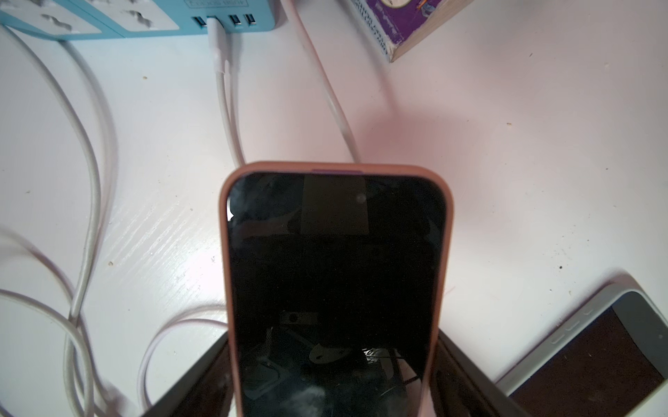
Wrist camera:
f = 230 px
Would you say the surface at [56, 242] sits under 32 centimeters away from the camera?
yes
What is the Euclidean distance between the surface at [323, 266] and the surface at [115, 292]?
It comes to 0.179 meters.
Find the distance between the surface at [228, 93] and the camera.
The depth is 0.161 meters.
